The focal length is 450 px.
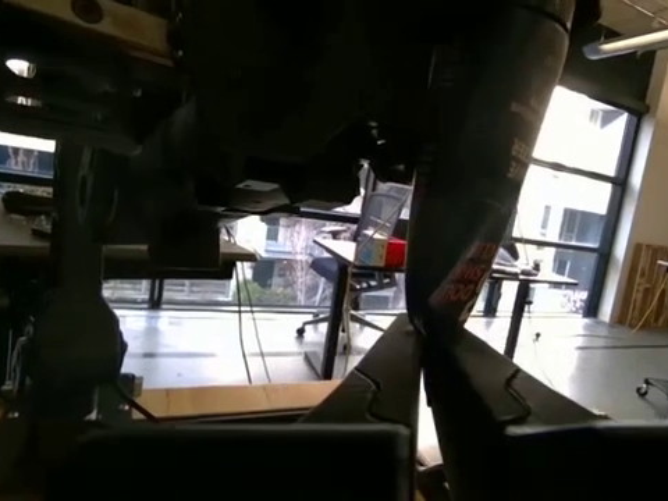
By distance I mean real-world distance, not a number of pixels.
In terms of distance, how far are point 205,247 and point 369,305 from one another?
363.5 centimetres

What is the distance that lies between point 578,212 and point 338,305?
10.625 feet

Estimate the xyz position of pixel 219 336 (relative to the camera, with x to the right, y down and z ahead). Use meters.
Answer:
(-0.787, 0.596, 3.243)

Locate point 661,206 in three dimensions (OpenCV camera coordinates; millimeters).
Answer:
(3462, -465, 4370)

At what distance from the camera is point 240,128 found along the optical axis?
112 mm

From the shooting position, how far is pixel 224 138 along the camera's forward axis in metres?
0.11

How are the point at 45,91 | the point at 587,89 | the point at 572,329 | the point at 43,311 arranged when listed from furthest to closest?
the point at 572,329 → the point at 587,89 → the point at 43,311 → the point at 45,91

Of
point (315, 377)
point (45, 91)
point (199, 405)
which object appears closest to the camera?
point (45, 91)

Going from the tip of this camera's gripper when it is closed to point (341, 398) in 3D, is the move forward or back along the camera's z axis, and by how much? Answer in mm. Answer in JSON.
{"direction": "back", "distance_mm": 43}

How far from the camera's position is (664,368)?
365.0 centimetres

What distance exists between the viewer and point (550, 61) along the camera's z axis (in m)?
0.09

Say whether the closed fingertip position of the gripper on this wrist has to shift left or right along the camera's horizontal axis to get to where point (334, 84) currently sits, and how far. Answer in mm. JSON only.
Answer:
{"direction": "left", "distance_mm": 23}

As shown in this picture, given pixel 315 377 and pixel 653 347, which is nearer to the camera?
pixel 315 377

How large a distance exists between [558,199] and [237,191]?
4947 millimetres

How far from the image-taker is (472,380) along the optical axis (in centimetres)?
6.8

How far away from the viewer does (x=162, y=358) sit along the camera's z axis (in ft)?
9.18

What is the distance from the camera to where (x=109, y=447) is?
36 millimetres

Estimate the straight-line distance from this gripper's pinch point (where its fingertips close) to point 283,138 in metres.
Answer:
0.06

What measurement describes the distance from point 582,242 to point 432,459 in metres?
4.84

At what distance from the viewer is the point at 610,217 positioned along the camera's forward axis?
459.2 centimetres

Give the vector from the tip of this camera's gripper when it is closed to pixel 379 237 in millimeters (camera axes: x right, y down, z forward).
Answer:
(228, -90, 2323)

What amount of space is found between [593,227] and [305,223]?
3.18 m

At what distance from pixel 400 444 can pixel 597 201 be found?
5.34 metres

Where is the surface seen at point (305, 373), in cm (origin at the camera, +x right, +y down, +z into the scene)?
(-16.8, 76.2, 282.6)

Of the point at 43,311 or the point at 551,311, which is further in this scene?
the point at 551,311

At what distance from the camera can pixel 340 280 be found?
2669mm

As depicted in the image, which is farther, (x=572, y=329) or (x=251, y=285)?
(x=572, y=329)
